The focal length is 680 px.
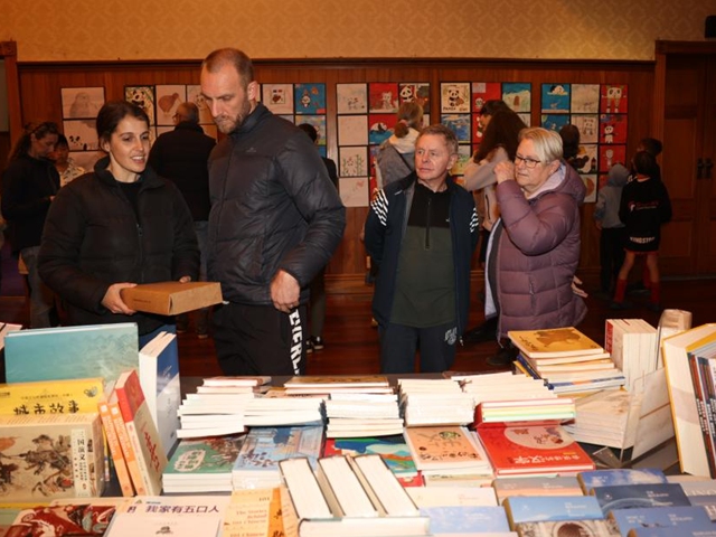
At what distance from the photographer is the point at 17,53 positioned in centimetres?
663

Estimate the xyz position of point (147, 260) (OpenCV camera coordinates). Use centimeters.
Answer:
(-77, -3, 249)

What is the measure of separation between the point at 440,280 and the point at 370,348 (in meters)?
2.18

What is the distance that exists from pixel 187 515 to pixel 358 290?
5717 millimetres

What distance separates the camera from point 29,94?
6.71 metres

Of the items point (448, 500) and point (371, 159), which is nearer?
point (448, 500)

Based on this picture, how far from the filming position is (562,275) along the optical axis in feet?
9.64

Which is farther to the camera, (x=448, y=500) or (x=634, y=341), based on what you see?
(x=634, y=341)

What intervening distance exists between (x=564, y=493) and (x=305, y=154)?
4.84 feet

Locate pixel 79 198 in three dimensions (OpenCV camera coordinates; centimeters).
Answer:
(-97, -24, 240)

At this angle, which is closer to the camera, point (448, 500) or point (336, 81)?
point (448, 500)

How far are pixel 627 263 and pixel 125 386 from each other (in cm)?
557

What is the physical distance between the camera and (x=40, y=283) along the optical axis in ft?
15.5

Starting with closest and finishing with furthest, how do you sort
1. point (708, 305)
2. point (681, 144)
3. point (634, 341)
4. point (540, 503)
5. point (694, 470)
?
point (540, 503)
point (694, 470)
point (634, 341)
point (708, 305)
point (681, 144)

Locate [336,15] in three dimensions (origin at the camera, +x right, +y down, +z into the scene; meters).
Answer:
(-0.21, -2.51, 6.74)

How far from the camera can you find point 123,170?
2508mm

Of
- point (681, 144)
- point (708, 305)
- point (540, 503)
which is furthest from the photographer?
point (681, 144)

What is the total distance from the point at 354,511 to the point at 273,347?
1275 mm

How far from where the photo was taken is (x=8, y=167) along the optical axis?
466 centimetres

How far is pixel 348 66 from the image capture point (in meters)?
6.84

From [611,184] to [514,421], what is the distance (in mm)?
5601

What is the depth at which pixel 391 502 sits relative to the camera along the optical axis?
1.22 meters

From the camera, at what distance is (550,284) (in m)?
2.92
